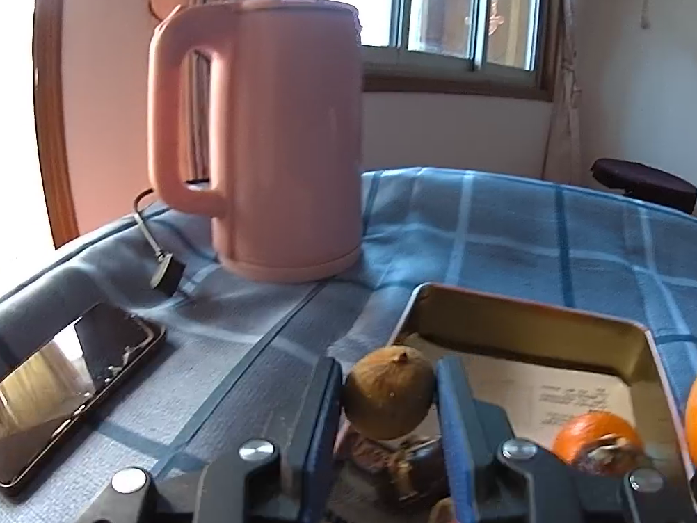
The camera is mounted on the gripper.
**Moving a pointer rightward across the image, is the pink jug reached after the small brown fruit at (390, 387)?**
no

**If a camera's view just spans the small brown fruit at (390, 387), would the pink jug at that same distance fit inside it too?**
no

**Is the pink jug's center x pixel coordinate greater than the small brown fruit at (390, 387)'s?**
no

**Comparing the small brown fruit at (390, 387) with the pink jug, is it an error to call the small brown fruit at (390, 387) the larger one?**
yes

